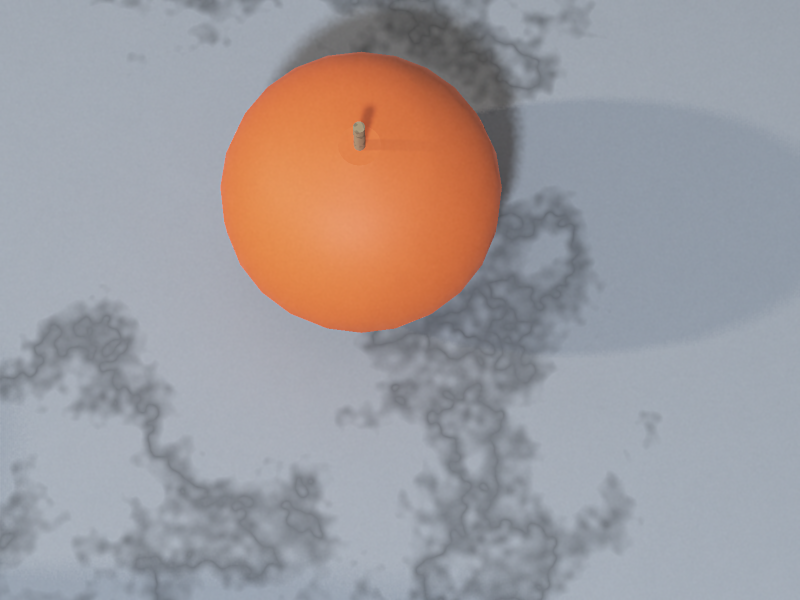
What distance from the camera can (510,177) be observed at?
43.1 centimetres

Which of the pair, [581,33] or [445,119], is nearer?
[445,119]

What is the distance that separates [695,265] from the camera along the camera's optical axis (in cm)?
42.5

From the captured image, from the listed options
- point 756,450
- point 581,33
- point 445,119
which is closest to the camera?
point 445,119

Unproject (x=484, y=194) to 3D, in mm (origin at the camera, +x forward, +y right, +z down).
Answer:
(383, 18, -23)

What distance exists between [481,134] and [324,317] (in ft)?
0.175

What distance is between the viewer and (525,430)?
41.3 cm

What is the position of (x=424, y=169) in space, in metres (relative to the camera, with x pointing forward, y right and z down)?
(0.372, 0.005, -0.028)

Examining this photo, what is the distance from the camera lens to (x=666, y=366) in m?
0.418

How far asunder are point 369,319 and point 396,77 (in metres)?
0.053

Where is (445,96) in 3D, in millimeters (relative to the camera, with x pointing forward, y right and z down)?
(384, 10, -45)

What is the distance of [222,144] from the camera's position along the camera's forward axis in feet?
1.422

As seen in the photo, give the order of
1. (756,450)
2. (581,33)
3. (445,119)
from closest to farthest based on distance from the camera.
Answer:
1. (445,119)
2. (756,450)
3. (581,33)

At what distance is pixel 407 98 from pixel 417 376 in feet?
0.240

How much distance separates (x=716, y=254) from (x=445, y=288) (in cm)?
7.9

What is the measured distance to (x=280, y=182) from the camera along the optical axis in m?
0.373

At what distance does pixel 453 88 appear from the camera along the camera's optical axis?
392 mm

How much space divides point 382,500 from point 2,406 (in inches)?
3.65

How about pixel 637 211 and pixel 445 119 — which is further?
pixel 637 211

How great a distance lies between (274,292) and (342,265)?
0.022 m

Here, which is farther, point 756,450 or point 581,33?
point 581,33

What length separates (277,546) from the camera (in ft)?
1.328

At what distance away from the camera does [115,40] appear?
0.441 metres
